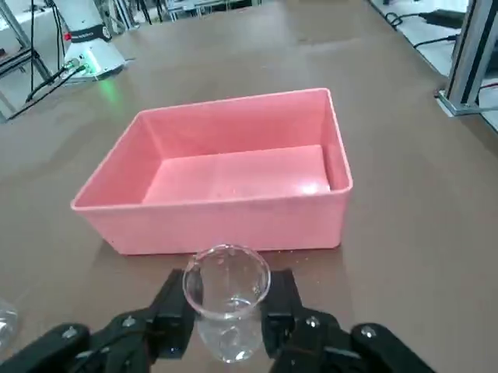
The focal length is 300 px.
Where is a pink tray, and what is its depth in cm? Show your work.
Position in the image: (233, 221)
Opposite edges: (89, 177), (350, 167)
Size in the image = √((350 - 89)² + (177 - 167)²) = 261 px
True size ≈ 32.0 cm
Distance = focal length · true size / size in the image = 300 · 32.0 / 261 = 36.8 cm
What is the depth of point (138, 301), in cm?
35.8
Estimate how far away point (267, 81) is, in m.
0.781
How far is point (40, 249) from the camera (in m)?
0.453
